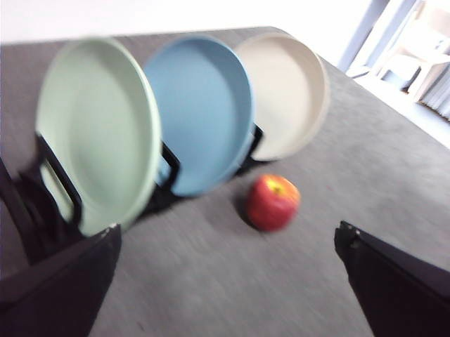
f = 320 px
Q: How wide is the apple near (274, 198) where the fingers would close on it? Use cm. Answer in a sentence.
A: The apple near (274, 198) is roughly 6.6 centimeters across.
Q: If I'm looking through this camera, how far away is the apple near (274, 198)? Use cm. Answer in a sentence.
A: Relative to the camera, the apple near (274, 198) sits at a depth of 41.9 centimeters.
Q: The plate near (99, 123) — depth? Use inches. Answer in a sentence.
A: In camera coordinates, the plate near (99, 123) has a depth of 14.6 inches.
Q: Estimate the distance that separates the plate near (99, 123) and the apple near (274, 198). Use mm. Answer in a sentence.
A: The vector from the plate near (99, 123) to the apple near (274, 198) has a length of 233 millimeters.
